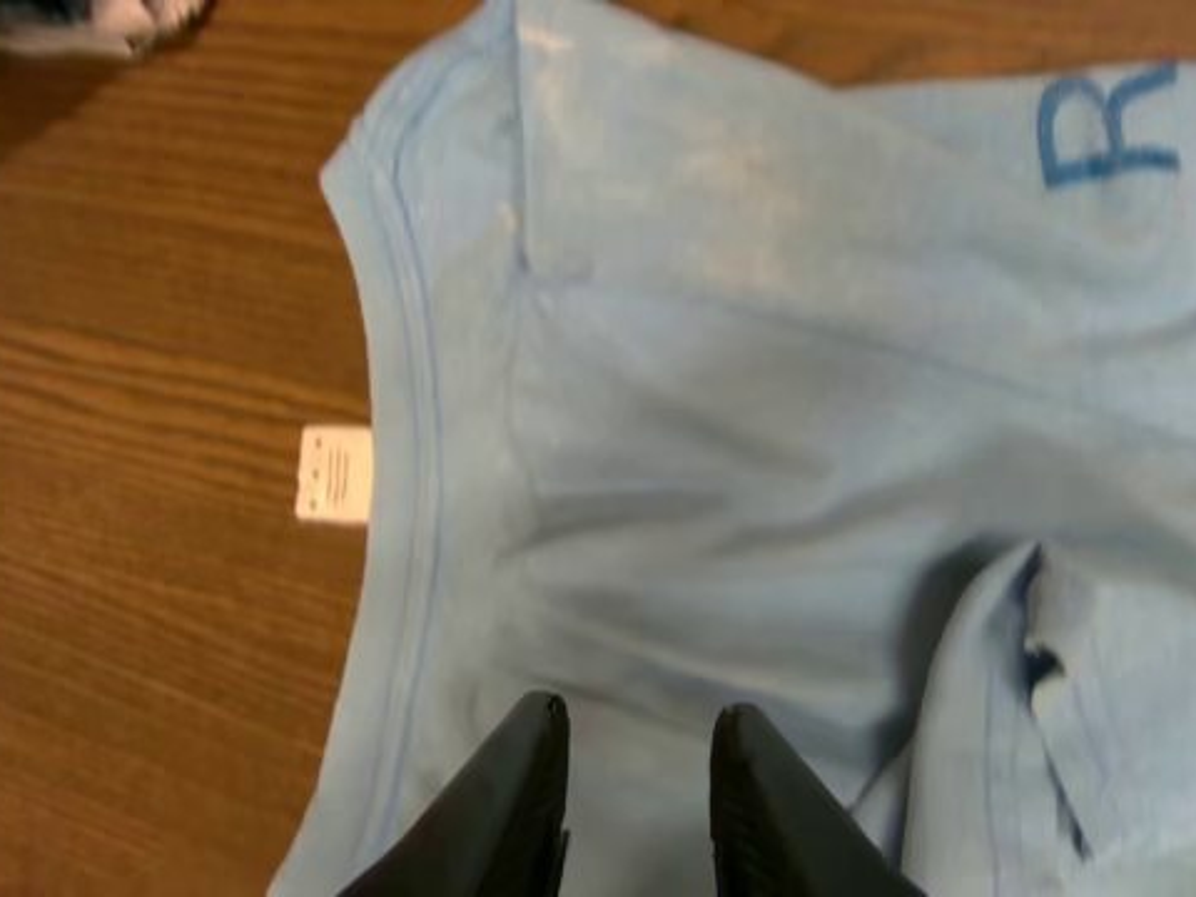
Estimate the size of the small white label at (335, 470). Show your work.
Real span ~ 2.8 cm
Opposite edges: (332, 524), (339, 425)
Span in the image = sqrt((339 - 332)**2 + (524 - 425)**2) = 99 px
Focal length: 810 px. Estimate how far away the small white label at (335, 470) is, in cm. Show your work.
Distance from the camera = focal length * real span / span in the image = 810 * 2.8 / 99 = 22.9 cm
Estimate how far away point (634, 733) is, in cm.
20.7
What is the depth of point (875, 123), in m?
0.197
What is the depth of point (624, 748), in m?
0.207
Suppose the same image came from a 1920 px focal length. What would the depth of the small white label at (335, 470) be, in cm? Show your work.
Distance from the camera = focal length * real span / span in the image = 1920 * 2.8 / 99 = 54.3 cm
